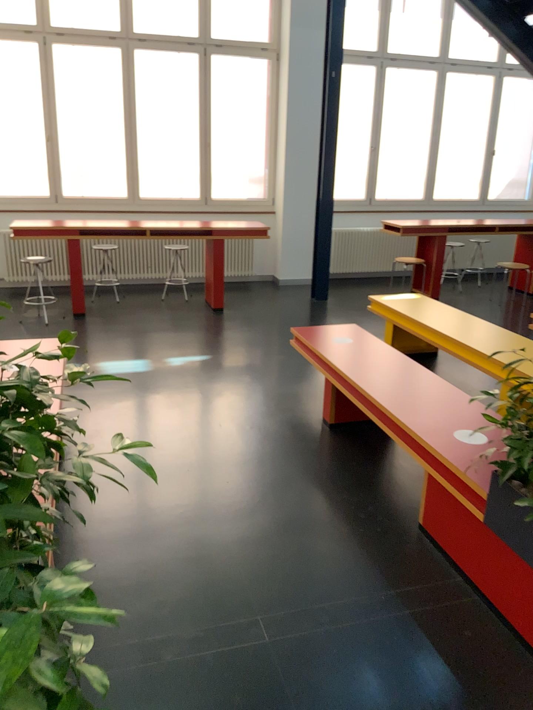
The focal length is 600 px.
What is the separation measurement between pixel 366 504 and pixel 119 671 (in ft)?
4.54

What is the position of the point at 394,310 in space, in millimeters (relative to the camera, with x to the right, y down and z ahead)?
(1031, -293, 4766)

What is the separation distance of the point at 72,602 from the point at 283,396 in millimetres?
3135

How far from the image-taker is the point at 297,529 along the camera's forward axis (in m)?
2.65

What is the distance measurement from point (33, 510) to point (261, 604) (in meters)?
1.41

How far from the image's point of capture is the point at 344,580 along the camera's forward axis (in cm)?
235

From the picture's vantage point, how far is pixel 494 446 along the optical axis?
6.79 ft

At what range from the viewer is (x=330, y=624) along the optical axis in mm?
2125

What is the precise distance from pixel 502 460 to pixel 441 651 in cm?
68

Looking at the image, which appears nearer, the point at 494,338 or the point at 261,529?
the point at 261,529

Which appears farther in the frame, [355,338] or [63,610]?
[355,338]

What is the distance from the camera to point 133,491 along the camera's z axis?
2.89 meters

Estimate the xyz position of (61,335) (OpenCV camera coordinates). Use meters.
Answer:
(-0.52, -0.03, 1.50)

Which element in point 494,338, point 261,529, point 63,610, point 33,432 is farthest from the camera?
point 494,338

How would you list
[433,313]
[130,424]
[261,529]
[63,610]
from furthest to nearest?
[433,313]
[130,424]
[261,529]
[63,610]

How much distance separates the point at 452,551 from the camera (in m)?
2.43

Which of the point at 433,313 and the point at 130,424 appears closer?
the point at 130,424

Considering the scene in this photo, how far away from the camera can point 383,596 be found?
2271 millimetres

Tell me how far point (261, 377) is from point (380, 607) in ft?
7.74

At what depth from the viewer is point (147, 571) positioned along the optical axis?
2.34 meters

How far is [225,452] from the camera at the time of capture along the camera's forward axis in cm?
331

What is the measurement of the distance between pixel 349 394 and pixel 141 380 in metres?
1.72

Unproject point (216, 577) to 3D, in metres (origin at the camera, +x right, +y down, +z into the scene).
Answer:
(-0.19, 0.90, 2.33)
